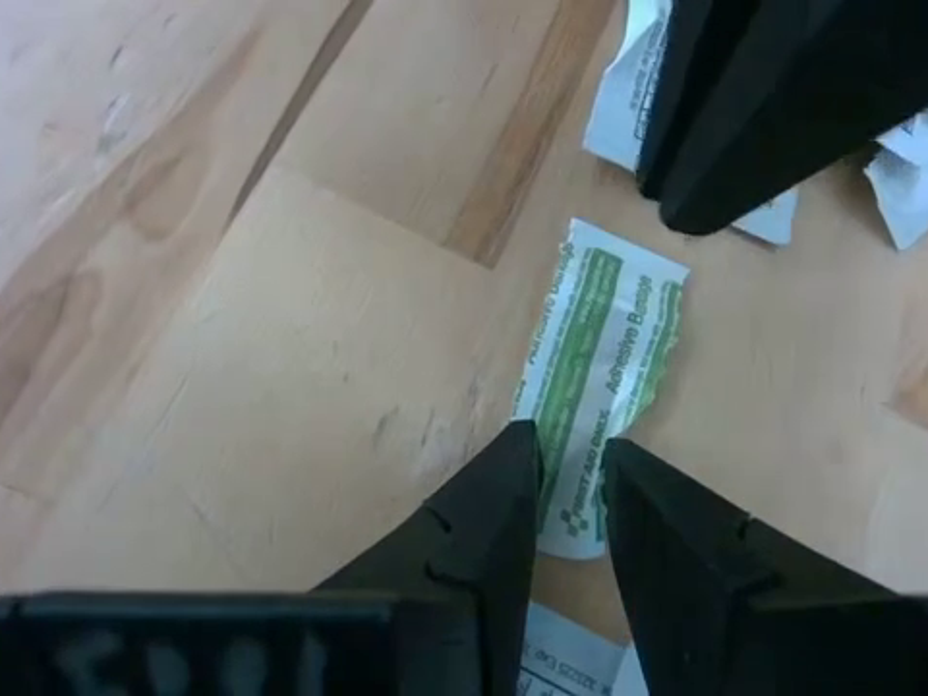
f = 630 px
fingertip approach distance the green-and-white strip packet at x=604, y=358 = 0.9 centimeters.
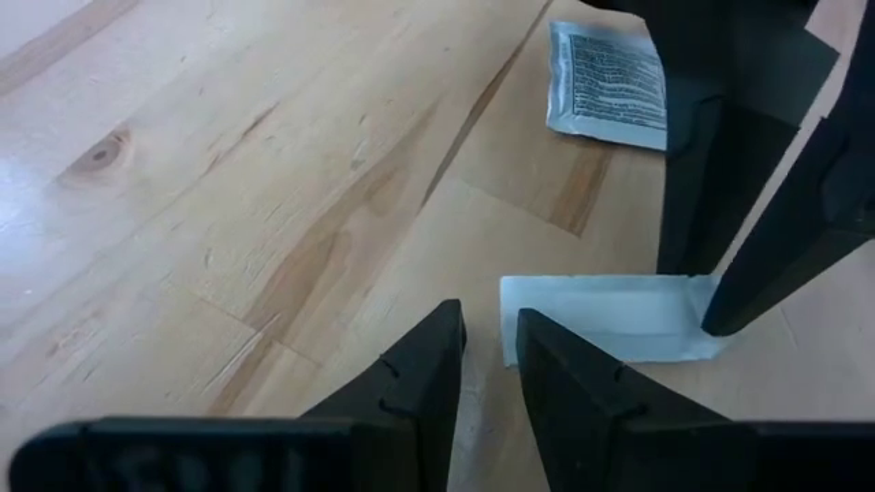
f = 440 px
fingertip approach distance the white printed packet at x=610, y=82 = 6.5 centimeters.
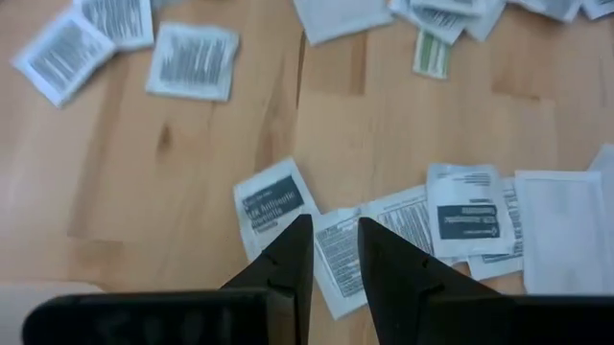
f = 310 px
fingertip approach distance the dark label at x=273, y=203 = 7.6 centimeters.
